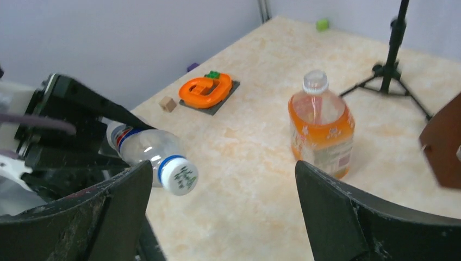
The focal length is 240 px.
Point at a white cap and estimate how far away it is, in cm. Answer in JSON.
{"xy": [180, 172], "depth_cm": 19.1}
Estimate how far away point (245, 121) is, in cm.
55.3
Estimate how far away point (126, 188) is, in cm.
10.7
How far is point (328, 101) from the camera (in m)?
0.30
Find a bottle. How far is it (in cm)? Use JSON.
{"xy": [322, 124], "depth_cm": 30.1}
